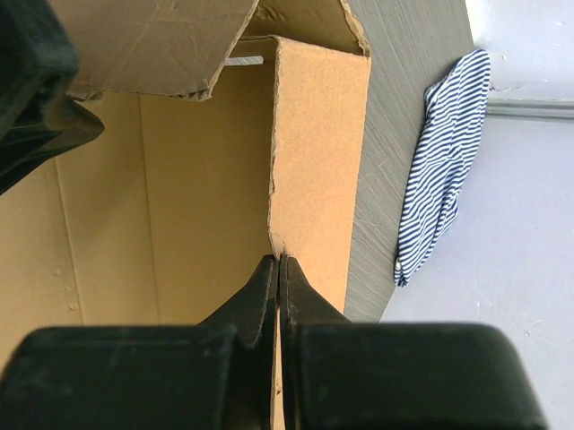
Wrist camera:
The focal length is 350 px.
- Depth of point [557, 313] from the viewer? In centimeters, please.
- around 57.3 cm
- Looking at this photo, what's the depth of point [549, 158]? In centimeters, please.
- around 68.3 cm
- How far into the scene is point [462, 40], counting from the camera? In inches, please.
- around 23.6 in
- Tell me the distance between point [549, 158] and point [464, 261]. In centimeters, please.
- around 26.1 cm
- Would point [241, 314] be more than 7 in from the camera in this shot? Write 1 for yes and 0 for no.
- 0
